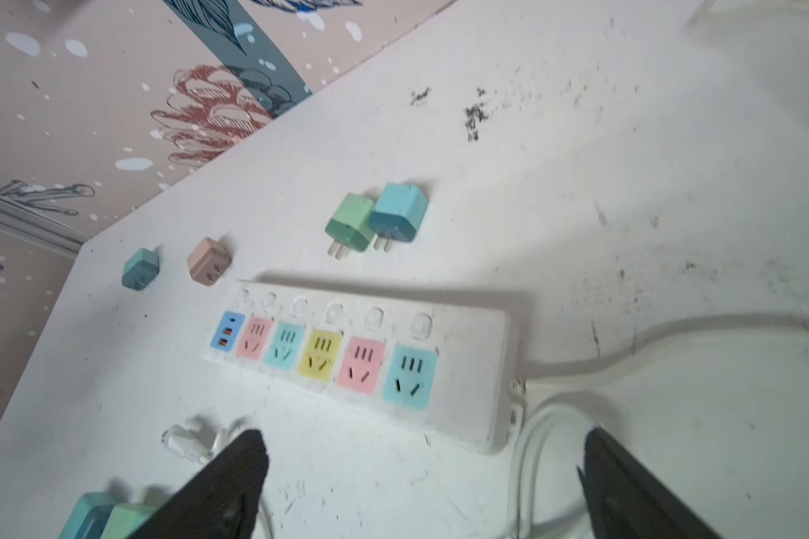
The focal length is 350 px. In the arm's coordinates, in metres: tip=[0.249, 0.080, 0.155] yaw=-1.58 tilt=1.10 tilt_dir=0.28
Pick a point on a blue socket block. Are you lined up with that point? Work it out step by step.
Blue socket block: pixel (399, 209)
Going straight down, the gripper lands at: (540, 461)
Error right in the picture ≈ -0.083 m
Error up in the picture ≈ 0.181 m
Picture right, in the arm's axes = (cos(yaw), sin(yaw)) = (cos(-1.58), sin(-1.58)) = (-0.009, -1.000)
Picture up, in the arm's axes = (-sin(yaw), cos(yaw)) = (1.000, -0.009)
Move = error right × picture right + error up × picture up = -0.083 × (-0.009, -1.000) + 0.181 × (1.000, -0.009) = (0.182, 0.081) m
Goal = tip + move = (0.249, 0.080) + (0.182, 0.081) = (0.431, 0.161) m
Distance to move = √(0.182² + 0.081²) = 0.199 m
Lined up (within 0.02 m)? 0.199 ≥ 0.02, so no
